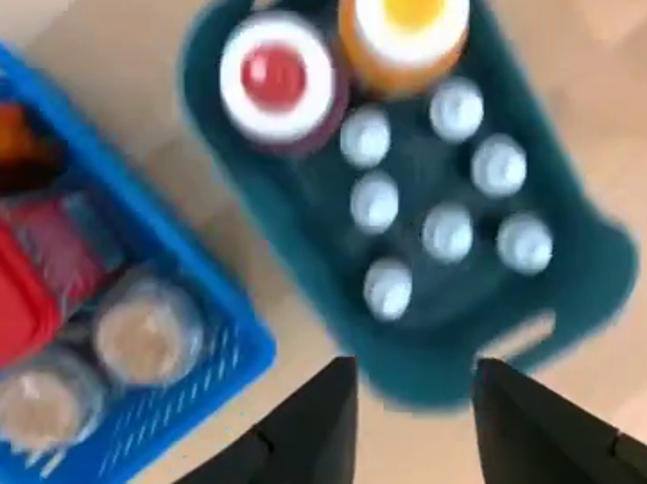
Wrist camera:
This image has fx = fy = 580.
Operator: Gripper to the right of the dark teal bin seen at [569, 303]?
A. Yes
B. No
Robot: B
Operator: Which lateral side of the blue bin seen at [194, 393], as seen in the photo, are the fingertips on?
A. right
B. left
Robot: A
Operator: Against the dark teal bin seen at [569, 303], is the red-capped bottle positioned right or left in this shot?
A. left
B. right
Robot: A
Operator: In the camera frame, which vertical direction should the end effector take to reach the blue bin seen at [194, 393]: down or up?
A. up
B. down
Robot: B
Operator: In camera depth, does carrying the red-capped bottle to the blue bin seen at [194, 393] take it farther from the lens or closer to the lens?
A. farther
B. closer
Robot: A
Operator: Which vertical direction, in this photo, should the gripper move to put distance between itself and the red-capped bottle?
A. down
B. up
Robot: A
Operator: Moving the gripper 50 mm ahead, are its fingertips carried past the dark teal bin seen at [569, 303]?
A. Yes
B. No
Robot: B
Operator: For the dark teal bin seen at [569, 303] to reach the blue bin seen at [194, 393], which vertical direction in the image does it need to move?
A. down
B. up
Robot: A
